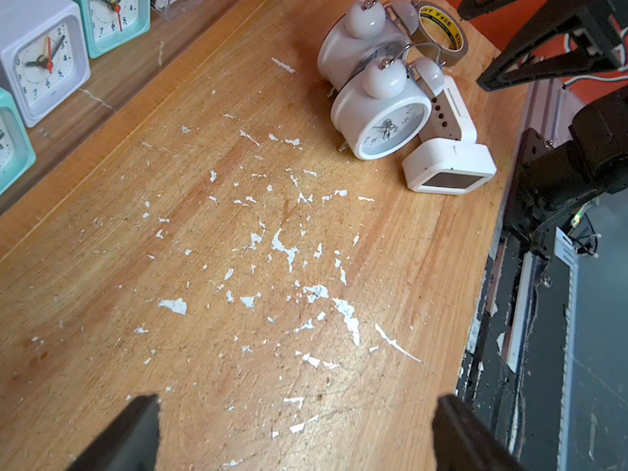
Now determine: the surface at x=199, y=5 or the surface at x=584, y=122, which is farther from the camera? The surface at x=584, y=122
Need the closer of the surface at x=66, y=370 and the surface at x=203, y=267 to the camera. The surface at x=66, y=370
What distance separates the surface at x=477, y=68 from the camera in mm? Roughly is fine. 571 millimeters
Need the closer of the surface at x=328, y=66 and the surface at x=84, y=73 to the camera. The surface at x=84, y=73
